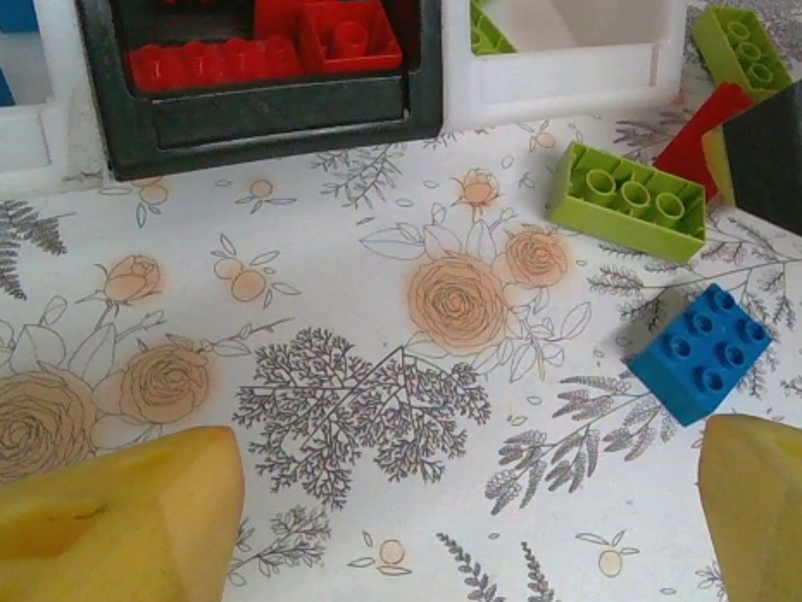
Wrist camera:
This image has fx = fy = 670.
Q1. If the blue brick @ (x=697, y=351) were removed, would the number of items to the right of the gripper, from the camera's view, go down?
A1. yes

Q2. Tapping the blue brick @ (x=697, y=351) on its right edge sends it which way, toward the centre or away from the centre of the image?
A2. toward the centre

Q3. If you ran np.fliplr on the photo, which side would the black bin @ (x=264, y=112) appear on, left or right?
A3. right

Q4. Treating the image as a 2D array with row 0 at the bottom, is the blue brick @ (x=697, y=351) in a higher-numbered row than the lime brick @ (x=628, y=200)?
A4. no

